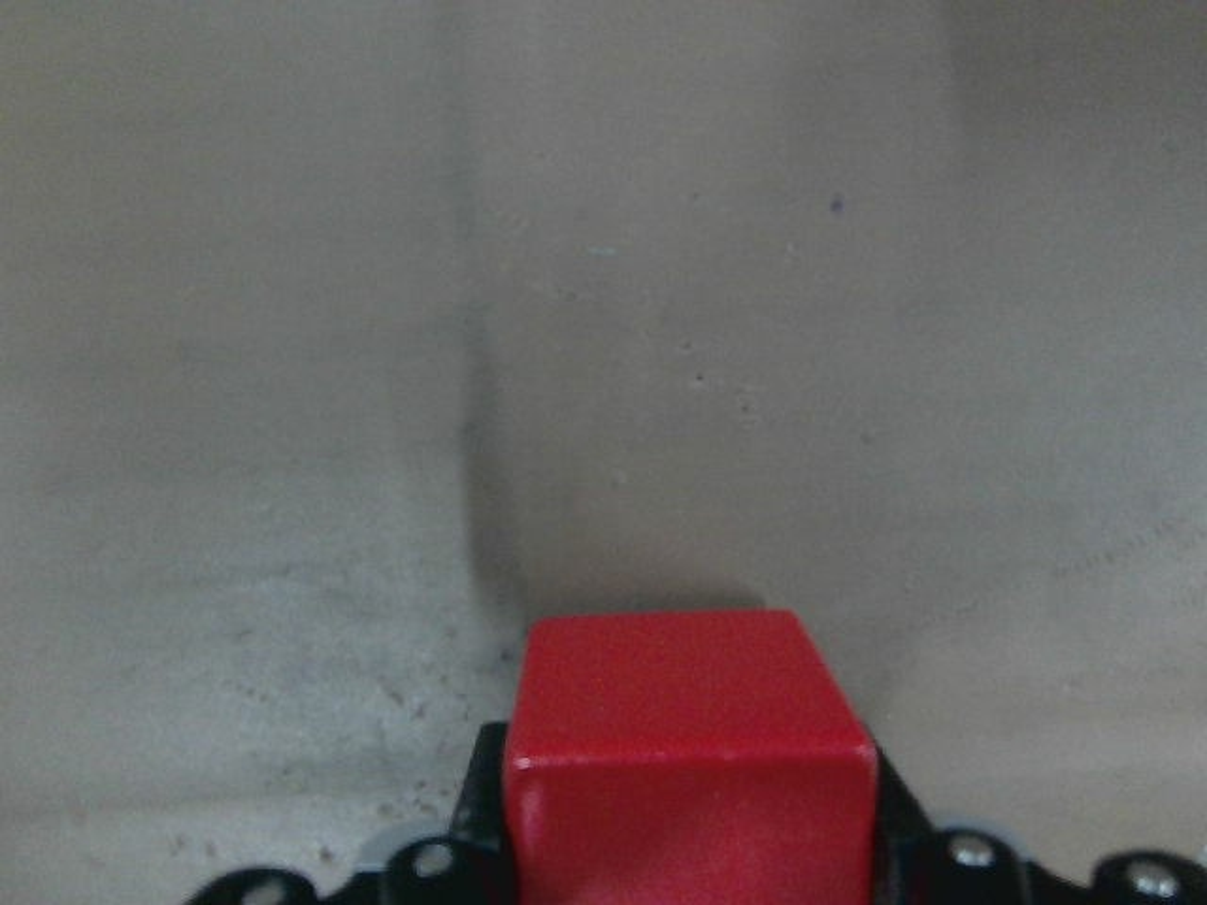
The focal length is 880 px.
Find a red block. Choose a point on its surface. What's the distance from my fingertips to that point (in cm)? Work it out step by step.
Where the fingertips would meet: at (671, 768), depth ~ 16.0 cm
Red block: at (693, 758), depth ~ 11.6 cm
Ahead = object depth - fingertip depth = 11.6 - 16.0 = -4.4 cm
Right of the fingertips ~ 0.0 cm
Down from the fingertips ~ -1.7 cm
Total distance = sqrt(ahead**2 + right**2 + down**2) = sqrt((-4.4)**2 + 0.0**2 + (-1.7)**2) = 4.7 cm
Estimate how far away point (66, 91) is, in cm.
14.7
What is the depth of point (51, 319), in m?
0.154
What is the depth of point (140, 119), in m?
0.148
